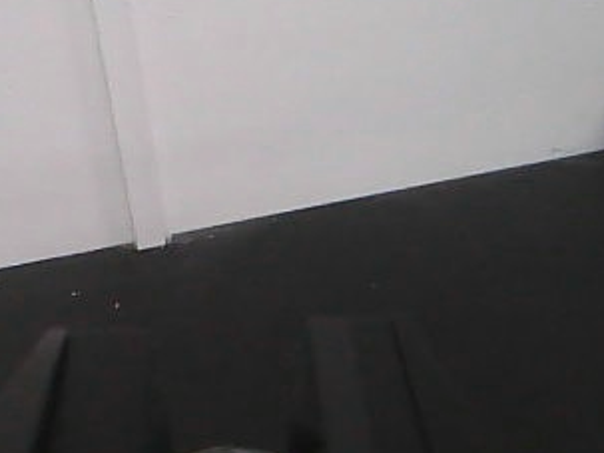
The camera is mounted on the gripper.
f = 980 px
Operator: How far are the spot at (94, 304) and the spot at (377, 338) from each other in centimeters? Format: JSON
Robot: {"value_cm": 65.9}
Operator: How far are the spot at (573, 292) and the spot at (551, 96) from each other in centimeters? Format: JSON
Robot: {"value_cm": 21.0}
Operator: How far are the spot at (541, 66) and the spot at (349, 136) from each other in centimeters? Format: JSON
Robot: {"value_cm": 17.2}
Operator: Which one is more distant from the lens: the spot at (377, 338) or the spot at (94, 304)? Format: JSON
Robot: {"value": "spot at (94, 304)"}
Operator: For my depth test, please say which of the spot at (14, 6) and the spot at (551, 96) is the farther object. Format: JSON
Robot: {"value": "spot at (551, 96)"}
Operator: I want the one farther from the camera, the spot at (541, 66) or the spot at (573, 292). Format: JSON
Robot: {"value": "spot at (541, 66)"}
